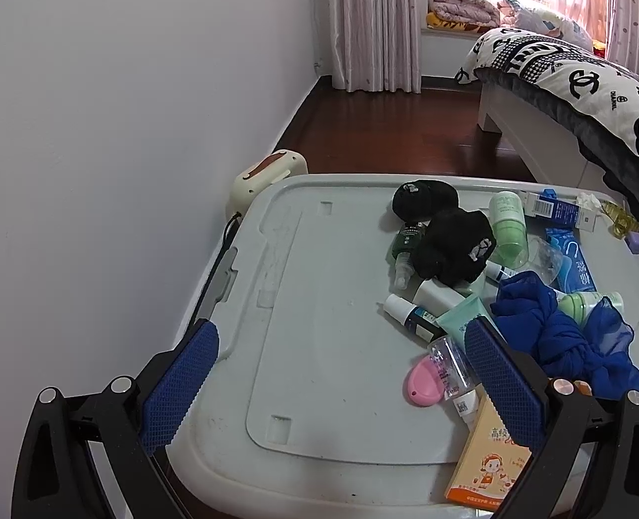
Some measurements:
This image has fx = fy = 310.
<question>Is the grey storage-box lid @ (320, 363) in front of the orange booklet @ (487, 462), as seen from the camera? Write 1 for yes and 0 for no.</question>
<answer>0</answer>
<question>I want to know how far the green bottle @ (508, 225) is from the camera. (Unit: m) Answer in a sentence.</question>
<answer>Looking through the camera, the green bottle @ (508, 225) is about 0.294 m away.</answer>
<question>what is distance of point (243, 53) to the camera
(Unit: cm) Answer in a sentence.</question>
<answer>In camera coordinates, point (243, 53) has a depth of 73.6 cm.</answer>
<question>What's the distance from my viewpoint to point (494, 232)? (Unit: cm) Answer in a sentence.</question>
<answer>Point (494, 232) lies at roughly 30.5 cm from the camera.</answer>
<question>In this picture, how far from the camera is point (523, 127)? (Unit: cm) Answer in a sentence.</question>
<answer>In this image, the depth of point (523, 127) is roughly 85.7 cm.</answer>
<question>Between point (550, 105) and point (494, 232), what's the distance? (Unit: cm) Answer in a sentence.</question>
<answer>The 3D distance between point (550, 105) and point (494, 232) comes to 56.8 cm.</answer>
